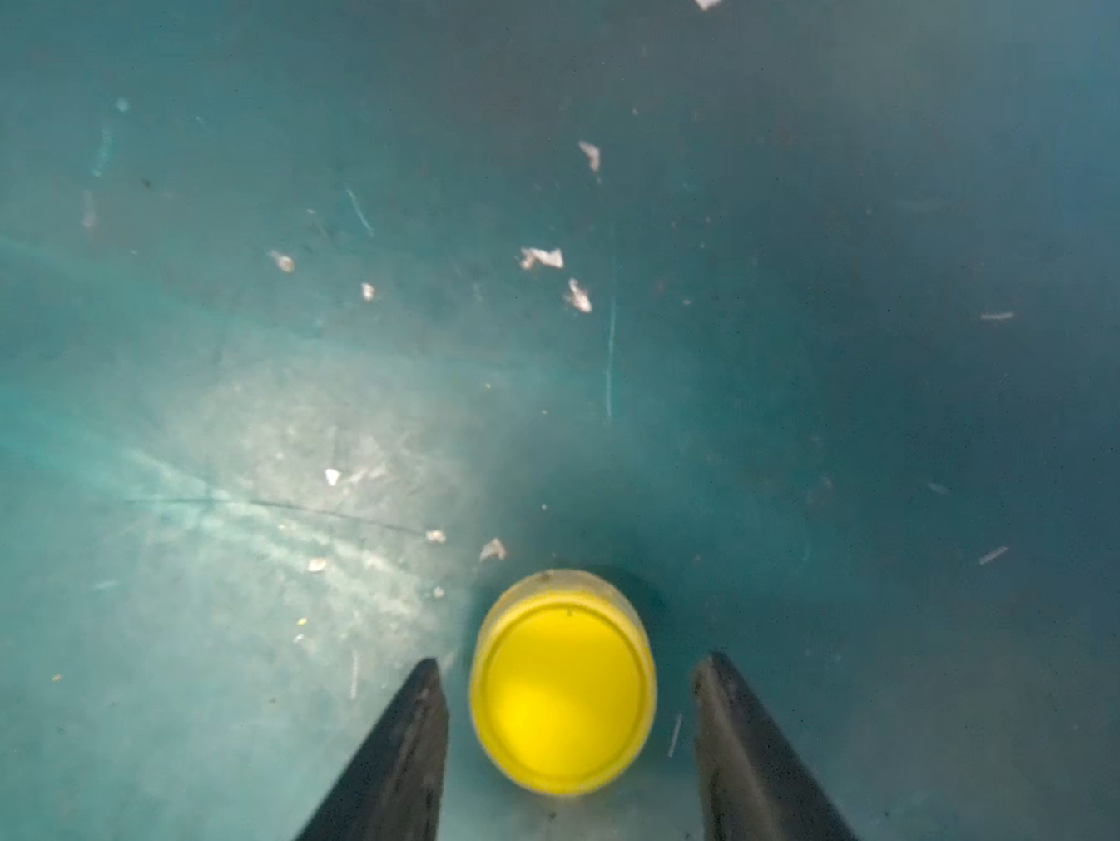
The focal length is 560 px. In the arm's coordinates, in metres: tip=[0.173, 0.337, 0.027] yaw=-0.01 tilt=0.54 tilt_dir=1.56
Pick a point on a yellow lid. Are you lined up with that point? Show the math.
Yellow lid: at (561, 683)
Going straight down, the gripper lands at: (562, 699)
Error right in the image ≈ 0.000 m
Error up in the image ≈ 0.003 m
Image right, in the arm's axes = (cos(yaw), sin(yaw)) = (cos(-0.01), sin(-0.01)) = (1.000, -0.010)
Image up, in the arm's axes = (-sin(yaw), cos(yaw)) = (0.010, 1.000)
Move = error right × image right + error up × image up = 0.000 × (1.000, -0.010) + 0.003 × (0.010, 1.000) = (0.000, 0.003) m
Goal = tip + move = (0.173, 0.337) + (0.000, 0.003) = (0.173, 0.340) m
Distance to move = √(0.000² + 0.003²) = 0.003 m
Lined up (within 0.02 m)? 0.003 < 0.02, so yes
